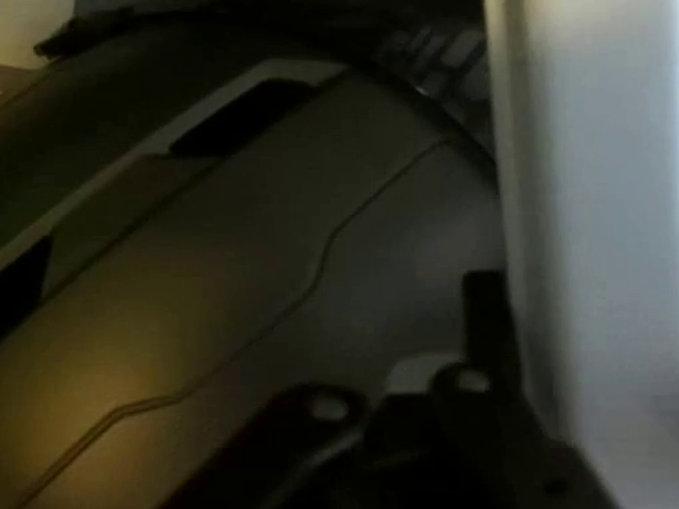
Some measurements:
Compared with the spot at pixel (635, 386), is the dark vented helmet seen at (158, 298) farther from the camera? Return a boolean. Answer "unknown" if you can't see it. true
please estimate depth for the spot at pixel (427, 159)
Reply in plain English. That's 268 millimetres.
